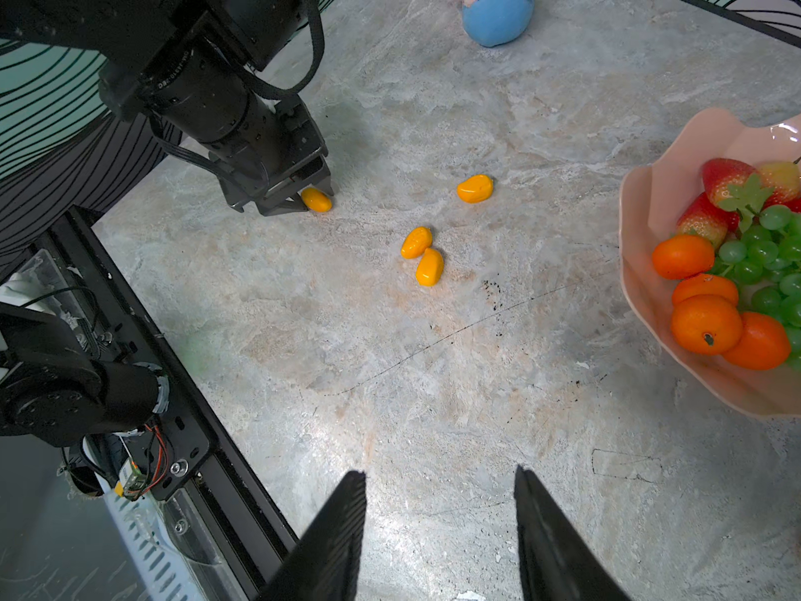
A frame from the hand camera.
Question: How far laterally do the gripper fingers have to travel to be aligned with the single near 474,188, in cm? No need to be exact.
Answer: 5 cm right.

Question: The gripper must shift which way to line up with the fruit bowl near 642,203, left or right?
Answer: Right.

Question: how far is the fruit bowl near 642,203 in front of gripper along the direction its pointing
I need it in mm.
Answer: About 239 mm.

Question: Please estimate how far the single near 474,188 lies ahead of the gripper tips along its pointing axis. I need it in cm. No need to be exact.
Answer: About 31 cm.

